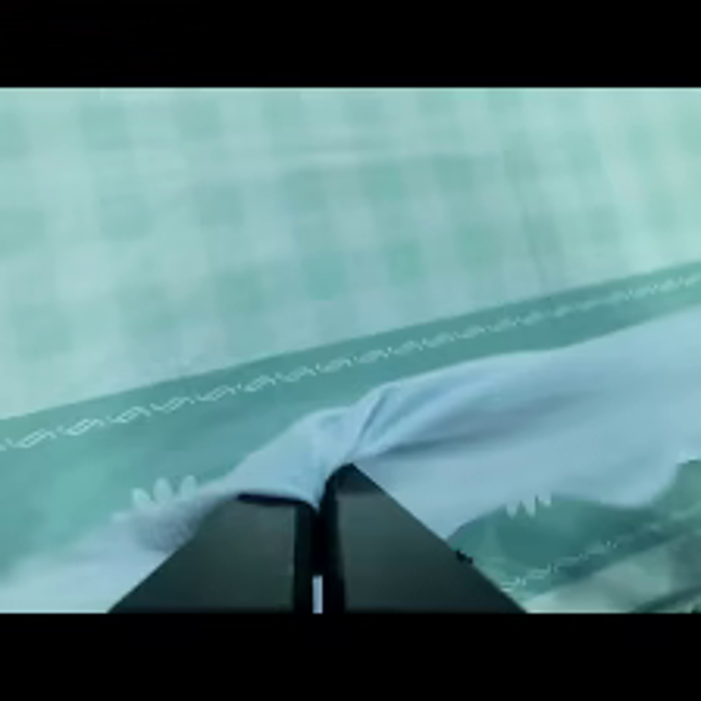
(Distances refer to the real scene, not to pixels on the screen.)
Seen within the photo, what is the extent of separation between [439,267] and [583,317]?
0.16 meters

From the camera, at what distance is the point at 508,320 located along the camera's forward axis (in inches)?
27.26

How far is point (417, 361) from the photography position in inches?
25.74

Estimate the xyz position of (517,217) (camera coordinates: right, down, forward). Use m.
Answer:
(0.181, -0.138, 0.713)

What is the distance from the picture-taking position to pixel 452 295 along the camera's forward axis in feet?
2.22

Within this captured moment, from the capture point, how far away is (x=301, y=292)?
629 millimetres

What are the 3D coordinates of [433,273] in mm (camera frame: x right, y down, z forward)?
(96, -80, 674)

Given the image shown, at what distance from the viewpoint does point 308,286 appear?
63.2 centimetres

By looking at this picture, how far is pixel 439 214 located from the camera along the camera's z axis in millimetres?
685

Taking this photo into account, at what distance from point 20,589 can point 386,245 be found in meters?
0.40

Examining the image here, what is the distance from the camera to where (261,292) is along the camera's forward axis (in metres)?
0.62

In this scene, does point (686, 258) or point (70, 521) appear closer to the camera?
point (70, 521)

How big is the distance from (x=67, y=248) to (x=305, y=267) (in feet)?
0.62

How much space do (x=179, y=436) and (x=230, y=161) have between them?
234 mm

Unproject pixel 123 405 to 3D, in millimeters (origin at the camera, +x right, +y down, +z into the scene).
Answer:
(-152, 32, 561)

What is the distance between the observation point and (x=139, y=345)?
1.884ft

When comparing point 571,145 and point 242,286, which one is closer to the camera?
point 242,286

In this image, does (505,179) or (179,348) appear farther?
(505,179)

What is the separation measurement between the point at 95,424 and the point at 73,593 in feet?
0.39

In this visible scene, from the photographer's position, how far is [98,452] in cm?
54.9

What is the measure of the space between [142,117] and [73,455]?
0.28m
